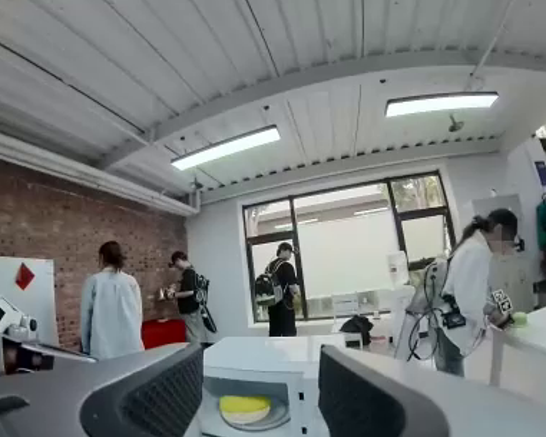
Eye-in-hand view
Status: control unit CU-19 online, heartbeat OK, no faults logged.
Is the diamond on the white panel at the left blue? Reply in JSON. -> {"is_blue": false, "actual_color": "red"}
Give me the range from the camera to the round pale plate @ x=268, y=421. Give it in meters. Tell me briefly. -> Approximately 0.47 meters.
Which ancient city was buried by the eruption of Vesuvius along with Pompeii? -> Herculaneum was buried in the same eruption.
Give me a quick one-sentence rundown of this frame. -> A gripper camera looks out over a bright workshop-style room with a brick wall, large windows and four people standing around, with a yellow item on a round plate between the jaws.
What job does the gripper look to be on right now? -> It seems to be handling or lining up with the yellow item on the plate.
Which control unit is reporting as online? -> The control unit reporting online is CU-19.
